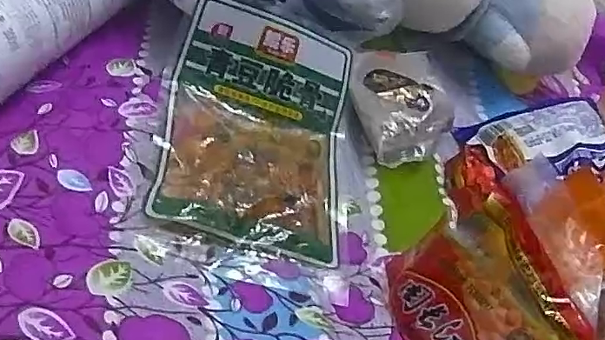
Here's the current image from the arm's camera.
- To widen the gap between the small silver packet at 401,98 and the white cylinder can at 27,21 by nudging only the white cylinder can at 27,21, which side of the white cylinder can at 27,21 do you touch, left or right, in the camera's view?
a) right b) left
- a)
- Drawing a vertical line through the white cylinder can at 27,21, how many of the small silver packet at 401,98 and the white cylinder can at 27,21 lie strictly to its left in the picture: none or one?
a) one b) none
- b)
